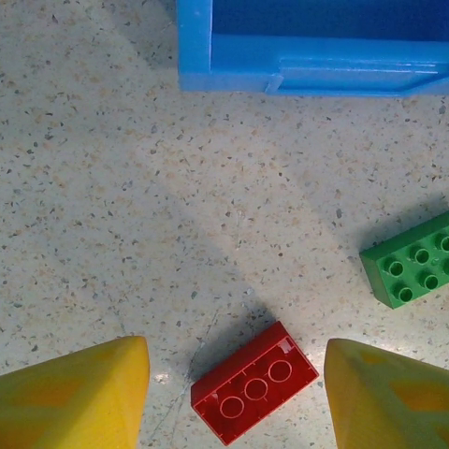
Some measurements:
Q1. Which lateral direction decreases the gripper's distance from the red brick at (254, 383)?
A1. right

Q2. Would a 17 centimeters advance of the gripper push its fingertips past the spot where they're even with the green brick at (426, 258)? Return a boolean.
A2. true

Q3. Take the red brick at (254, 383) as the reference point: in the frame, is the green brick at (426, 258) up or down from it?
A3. up

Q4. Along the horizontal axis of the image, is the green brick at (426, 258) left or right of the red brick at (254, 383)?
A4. right

